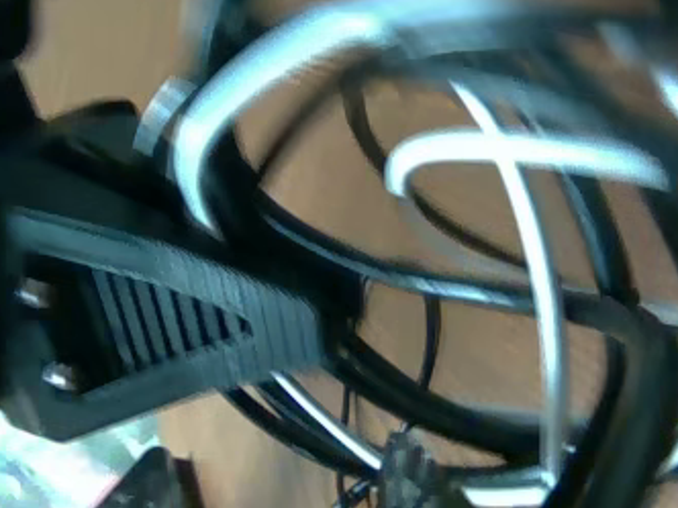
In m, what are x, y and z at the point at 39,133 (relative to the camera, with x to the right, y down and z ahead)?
(-0.070, -0.028, 0.149)

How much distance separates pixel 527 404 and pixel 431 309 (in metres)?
0.087

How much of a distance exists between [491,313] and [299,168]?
0.313 metres

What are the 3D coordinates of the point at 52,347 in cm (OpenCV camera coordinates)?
(-5.9, 1.9, 13.1)

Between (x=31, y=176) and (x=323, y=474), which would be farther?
(x=323, y=474)

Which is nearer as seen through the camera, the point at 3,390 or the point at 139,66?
the point at 3,390

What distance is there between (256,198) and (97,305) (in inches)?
1.52

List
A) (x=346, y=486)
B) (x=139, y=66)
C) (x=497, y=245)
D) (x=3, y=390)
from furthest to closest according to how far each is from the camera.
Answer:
(x=139, y=66) > (x=346, y=486) > (x=497, y=245) > (x=3, y=390)

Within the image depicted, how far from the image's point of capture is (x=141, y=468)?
0.267 feet

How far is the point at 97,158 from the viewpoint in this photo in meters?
0.138

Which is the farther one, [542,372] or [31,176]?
[542,372]

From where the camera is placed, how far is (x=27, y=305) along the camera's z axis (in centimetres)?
12.7

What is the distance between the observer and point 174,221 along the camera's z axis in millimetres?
123

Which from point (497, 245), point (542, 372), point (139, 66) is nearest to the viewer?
point (542, 372)

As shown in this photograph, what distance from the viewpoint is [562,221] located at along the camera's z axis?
285 millimetres

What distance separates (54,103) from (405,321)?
63.6cm

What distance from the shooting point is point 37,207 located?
4.82 inches

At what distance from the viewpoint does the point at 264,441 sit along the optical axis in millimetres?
496

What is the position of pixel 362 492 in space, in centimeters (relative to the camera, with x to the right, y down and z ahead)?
(1.2, 12.9, 36.1)

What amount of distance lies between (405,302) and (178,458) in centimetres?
40.5

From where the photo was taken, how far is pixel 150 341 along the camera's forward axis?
0.415 ft

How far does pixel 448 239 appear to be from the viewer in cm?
35.5

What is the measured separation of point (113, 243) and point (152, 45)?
79.1cm
